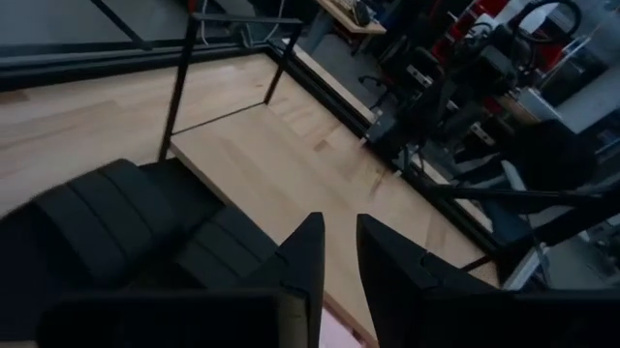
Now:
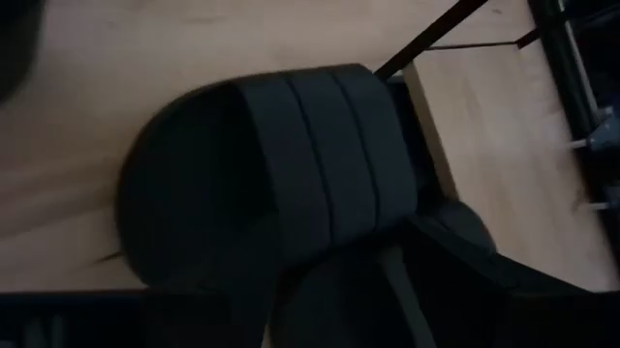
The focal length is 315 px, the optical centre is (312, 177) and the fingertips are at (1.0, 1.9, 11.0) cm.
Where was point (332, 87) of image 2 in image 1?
[103, 179]
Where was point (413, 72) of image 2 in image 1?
[176, 148]
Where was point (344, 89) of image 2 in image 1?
[110, 177]
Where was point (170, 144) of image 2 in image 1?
out of view
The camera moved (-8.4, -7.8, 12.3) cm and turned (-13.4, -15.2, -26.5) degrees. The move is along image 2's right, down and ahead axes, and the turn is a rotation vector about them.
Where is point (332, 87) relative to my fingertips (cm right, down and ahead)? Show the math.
In image 1: (103, 179)
Lens distortion: small
Corrected for the turn = (103, 179) rotated by (13.4, 15.2, 26.5) degrees = (232, 40)
Shift in x = 232 - 332 = -100 px
Pixels from centre = 232 - 312 = -80 px
Depth = (focal length * move right - pixels from centre * move ahead) / shift = (315 * (-8.4) - (-80) * 12.3) / (-100) = (-2646 - (-984)) / (-100) = -1662 / (-100) = 16.6 cm
Right of the camera = (x - centre x) * depth / focal length = (332 - 312) * 16.6 / 315 = 1.1 cm
Down from the camera = (y - centre y) * depth / focal length = (87 - 177) * 16.6 / 315 = -4.7 cm
Offset = (right, down, depth) - fingertips = (1.1, -4.7, 16.6) - (1.0, 1.9, 11.0) = (0.1, -6.6, 5.6) cm
Between the fingers? no
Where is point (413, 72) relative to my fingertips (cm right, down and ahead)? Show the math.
In image 1: (176, 148)
Lens distortion: small
Corrected for the turn = (176, 148) rotated by (13.4, 15.2, 26.5) degrees = (302, 37)
Shift in x = 302 - 413 = -111 px
Pixels from centre = 302 - 312 = -10 px
Depth = (focal length * move right - pixels from centre * move ahead) / shift = (315 * (-8.4) - (-10) * 12.3) / (-111) = (-2646 - (-123)) / (-111) = -2523 / (-111) = 22.7 cm
Right of the camera = (x - centre x) * depth / focal length = (413 - 312) * 22.7 / 315 = 7.3 cm
Down from the camera = (y - centre y) * depth / focal length = (72 - 177) * 22.7 / 315 = -7.6 cm
Offset = (right, down, depth) - fingertips = (7.3, -7.6, 22.7) - (1.0, 1.9, 11.0) = (6.3, -9.5, 11.7) cm
Between the fingers? no
